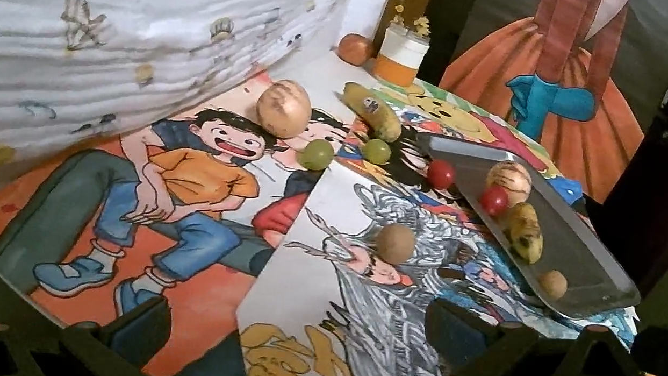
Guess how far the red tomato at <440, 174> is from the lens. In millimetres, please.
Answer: 375 mm
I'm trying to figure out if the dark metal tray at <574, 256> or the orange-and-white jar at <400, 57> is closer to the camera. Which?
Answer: the dark metal tray
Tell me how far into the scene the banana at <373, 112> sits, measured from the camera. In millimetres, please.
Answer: 451 mm
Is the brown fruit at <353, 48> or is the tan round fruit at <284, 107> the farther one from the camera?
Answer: the brown fruit
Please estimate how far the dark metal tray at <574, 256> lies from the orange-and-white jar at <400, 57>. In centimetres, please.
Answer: 44 cm
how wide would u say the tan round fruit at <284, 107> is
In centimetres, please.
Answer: 5 cm
